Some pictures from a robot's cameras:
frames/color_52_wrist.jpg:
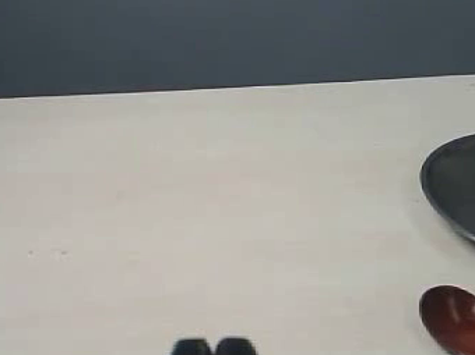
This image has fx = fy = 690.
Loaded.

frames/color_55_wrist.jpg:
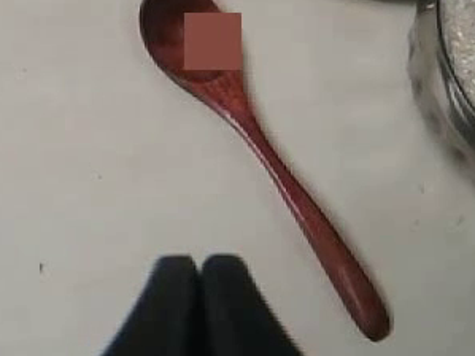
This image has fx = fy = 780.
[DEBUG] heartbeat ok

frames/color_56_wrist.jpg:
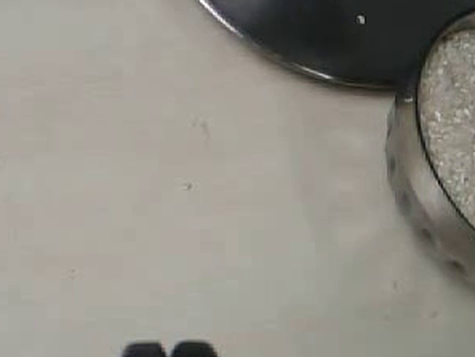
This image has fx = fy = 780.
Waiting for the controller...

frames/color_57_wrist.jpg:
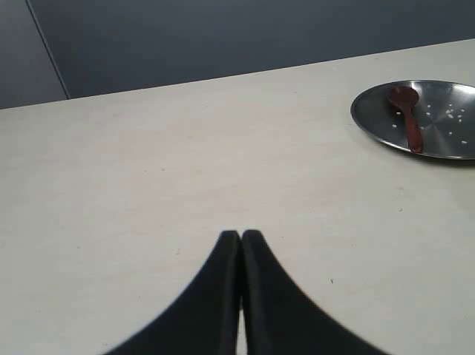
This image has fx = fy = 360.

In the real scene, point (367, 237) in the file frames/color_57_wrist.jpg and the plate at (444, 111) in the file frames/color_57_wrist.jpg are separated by 0.257 m, point to point.
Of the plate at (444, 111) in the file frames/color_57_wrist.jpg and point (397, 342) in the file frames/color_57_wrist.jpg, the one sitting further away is the plate at (444, 111) in the file frames/color_57_wrist.jpg.
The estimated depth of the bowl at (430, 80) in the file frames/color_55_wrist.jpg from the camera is 0.330 m.
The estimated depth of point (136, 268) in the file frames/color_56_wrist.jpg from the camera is 0.330 m.
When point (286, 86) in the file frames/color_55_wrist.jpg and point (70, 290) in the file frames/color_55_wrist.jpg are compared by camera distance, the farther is point (286, 86) in the file frames/color_55_wrist.jpg.
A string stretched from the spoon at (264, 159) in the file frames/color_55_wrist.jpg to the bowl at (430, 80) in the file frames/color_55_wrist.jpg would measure 0.078 m.
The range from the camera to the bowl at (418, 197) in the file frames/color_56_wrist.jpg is 0.336 m.
